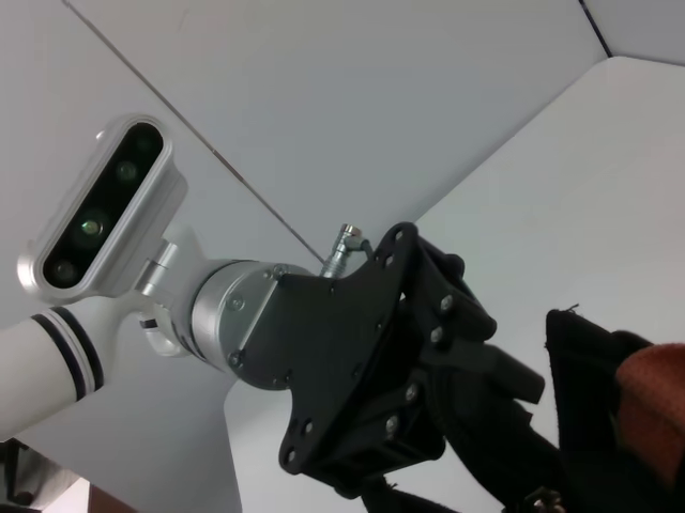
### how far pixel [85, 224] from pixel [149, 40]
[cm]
Approximately 40.1 centimetres.

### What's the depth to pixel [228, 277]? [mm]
Approximately 293 millimetres.

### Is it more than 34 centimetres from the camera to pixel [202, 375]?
Yes.

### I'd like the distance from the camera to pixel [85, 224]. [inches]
Approximately 10.6 inches.

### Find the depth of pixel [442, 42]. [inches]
Approximately 27.5 inches.

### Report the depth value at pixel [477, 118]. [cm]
Approximately 74.6 centimetres.

